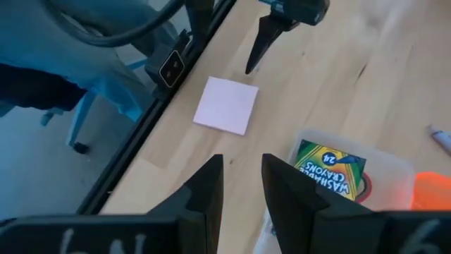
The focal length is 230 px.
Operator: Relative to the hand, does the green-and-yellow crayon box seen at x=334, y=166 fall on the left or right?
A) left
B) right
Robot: B) right
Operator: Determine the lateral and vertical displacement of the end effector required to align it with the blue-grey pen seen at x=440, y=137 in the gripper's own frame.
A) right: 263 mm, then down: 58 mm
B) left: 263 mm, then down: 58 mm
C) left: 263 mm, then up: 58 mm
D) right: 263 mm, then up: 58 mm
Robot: A) right: 263 mm, then down: 58 mm
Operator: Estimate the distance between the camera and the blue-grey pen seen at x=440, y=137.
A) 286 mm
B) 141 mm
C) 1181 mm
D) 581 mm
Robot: A) 286 mm
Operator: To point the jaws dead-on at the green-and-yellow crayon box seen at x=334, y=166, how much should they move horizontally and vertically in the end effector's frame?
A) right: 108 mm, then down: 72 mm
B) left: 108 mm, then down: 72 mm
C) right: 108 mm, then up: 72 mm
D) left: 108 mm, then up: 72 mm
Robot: A) right: 108 mm, then down: 72 mm
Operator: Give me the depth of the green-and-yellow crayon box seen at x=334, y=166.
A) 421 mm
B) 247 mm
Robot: B) 247 mm
